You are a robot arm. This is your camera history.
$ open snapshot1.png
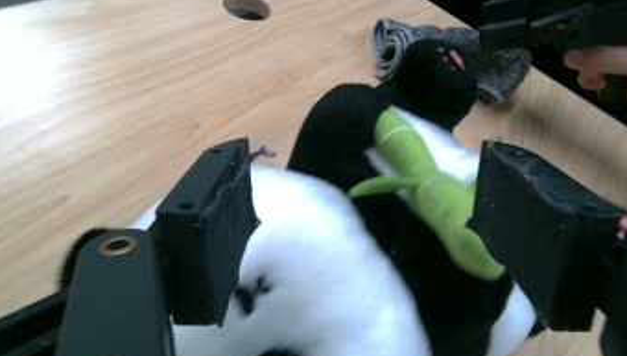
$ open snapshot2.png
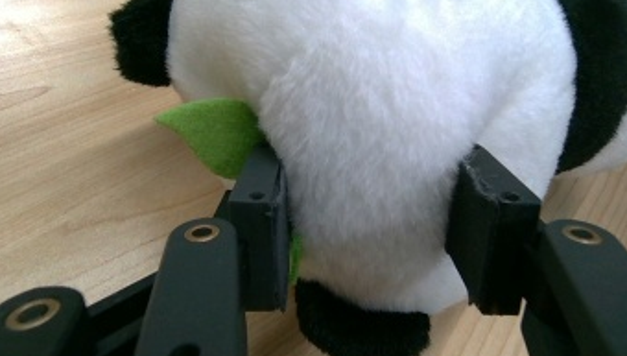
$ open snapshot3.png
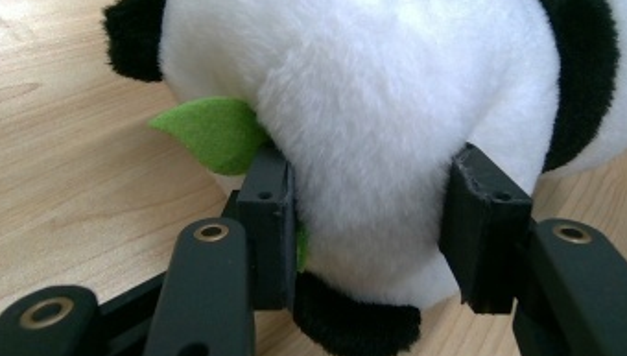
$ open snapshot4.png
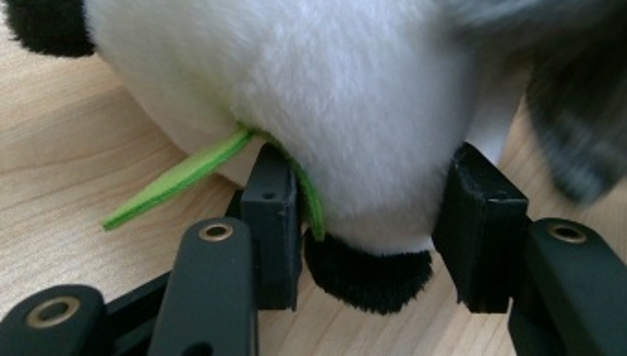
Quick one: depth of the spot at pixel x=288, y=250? approx. 3.0 inches
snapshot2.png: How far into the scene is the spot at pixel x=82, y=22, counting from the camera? approx. 7.1 inches
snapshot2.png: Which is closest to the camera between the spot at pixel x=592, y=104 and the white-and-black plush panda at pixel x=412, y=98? the white-and-black plush panda at pixel x=412, y=98
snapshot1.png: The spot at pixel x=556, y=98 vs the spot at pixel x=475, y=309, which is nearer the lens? the spot at pixel x=475, y=309
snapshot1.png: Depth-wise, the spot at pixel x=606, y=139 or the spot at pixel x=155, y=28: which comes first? the spot at pixel x=155, y=28
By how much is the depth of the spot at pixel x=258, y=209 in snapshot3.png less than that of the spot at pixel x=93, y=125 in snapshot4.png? 2.6 inches
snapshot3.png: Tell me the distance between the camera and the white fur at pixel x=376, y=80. approx. 3.7 inches
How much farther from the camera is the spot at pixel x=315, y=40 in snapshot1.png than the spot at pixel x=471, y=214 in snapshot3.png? 12.9 inches
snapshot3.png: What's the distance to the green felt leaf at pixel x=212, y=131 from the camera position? approx. 3.9 inches
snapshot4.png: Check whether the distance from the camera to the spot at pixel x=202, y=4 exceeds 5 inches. no
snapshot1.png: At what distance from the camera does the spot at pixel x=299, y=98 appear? approx. 13.5 inches
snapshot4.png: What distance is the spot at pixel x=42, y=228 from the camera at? approx. 4.7 inches
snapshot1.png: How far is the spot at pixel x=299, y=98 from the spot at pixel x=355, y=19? approx. 6.7 inches
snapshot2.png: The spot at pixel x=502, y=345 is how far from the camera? approx. 6.5 inches
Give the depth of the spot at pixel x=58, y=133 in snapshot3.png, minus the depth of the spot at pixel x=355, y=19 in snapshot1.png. -12.0 inches
